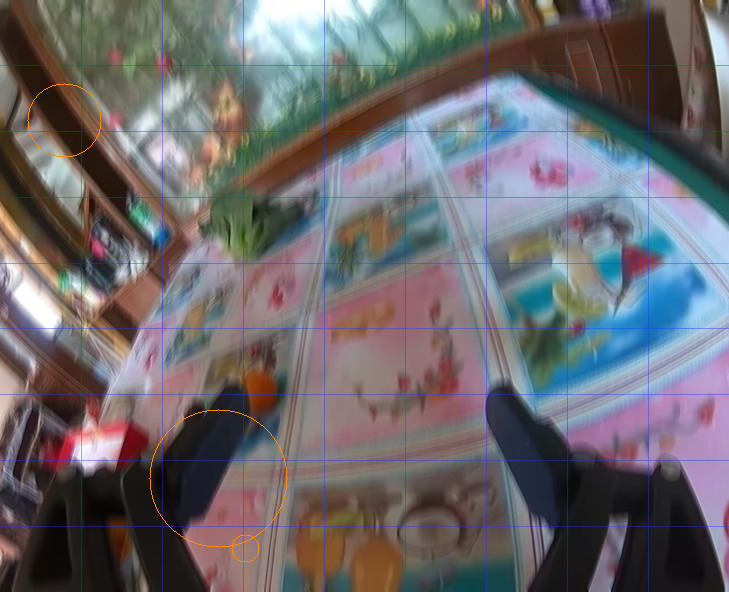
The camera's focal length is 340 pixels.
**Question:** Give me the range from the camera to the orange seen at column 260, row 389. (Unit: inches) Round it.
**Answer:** Roughly 9 inches.

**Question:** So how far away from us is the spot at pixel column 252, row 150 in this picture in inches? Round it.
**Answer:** Roughly 49 inches.

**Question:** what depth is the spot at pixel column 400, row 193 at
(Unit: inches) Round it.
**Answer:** Roughly 14 inches.

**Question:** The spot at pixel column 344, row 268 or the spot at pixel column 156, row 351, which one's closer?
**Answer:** The spot at pixel column 344, row 268.

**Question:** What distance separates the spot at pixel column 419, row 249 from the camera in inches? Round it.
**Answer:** Roughly 11 inches.

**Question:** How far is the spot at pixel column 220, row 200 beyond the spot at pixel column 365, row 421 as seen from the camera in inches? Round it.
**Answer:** Roughly 10 inches.

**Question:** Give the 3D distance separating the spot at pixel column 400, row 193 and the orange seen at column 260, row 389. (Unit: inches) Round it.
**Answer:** Roughly 10 inches.

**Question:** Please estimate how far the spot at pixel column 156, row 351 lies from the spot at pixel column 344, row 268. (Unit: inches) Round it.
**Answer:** Roughly 14 inches.

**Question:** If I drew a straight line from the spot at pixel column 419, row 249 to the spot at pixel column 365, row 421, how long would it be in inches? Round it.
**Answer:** Roughly 6 inches.

